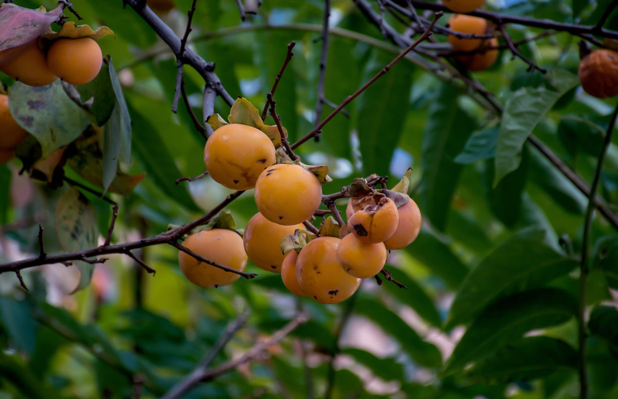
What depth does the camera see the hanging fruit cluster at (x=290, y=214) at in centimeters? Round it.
59
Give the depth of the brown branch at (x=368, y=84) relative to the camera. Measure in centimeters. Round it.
60
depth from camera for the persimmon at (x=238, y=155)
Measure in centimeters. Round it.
60
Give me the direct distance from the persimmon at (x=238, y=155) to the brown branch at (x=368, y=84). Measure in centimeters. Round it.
11
